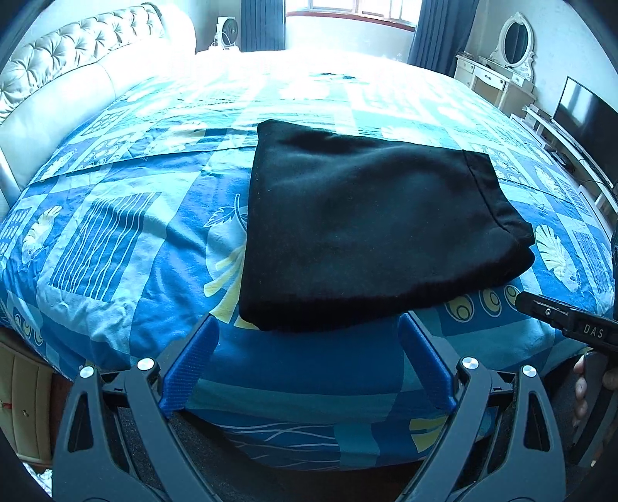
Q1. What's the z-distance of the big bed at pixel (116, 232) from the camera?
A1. 21.5 cm

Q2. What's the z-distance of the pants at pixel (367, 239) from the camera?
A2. 16.3 cm

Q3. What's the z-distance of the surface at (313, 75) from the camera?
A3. 61.4 cm

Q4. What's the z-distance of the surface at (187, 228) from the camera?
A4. 21.8 cm

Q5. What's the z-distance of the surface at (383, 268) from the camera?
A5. 15.1 cm

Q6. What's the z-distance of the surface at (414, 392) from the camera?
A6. 14.1 cm

